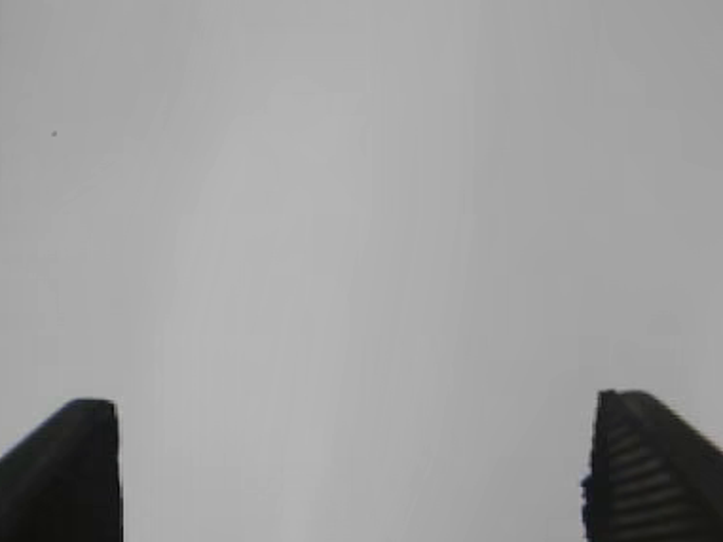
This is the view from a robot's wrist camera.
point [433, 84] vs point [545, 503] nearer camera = point [545, 503]
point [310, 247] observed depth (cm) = 38.3
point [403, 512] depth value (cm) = 34.1
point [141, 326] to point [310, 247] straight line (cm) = 7.4
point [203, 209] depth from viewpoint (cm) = 38.8
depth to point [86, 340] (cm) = 36.2
